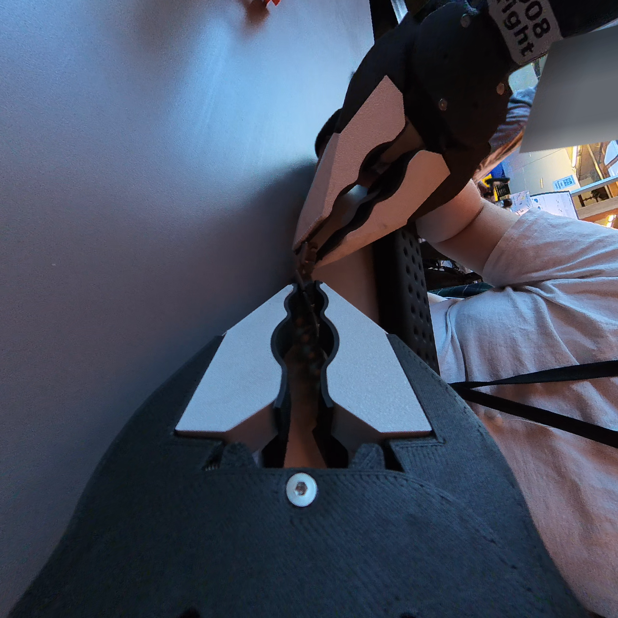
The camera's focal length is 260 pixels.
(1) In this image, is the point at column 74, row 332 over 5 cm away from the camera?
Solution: yes
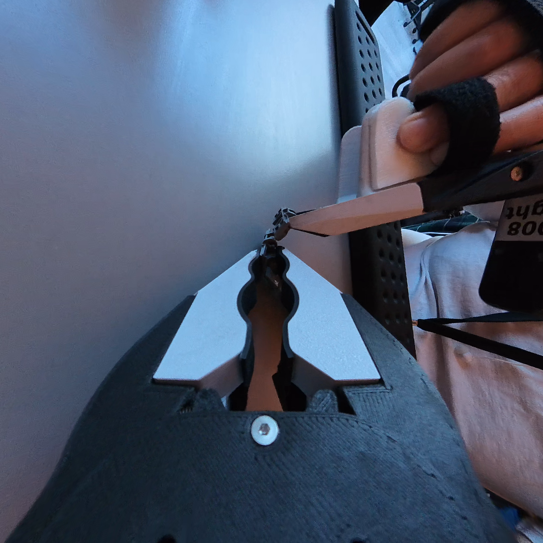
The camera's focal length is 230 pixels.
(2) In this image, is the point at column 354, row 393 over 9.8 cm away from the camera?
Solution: no
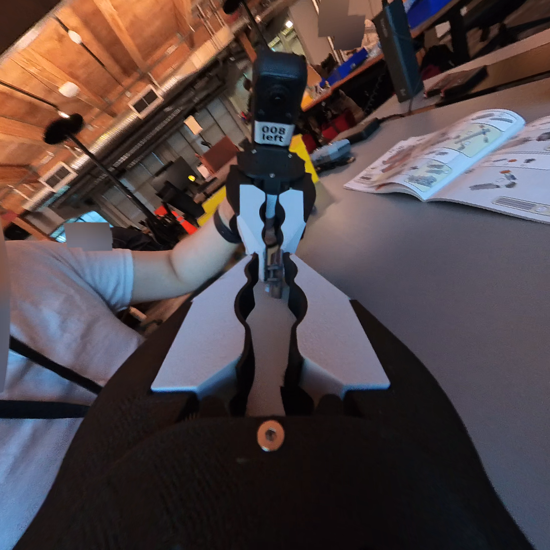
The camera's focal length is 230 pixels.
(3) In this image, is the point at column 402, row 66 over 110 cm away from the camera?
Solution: no
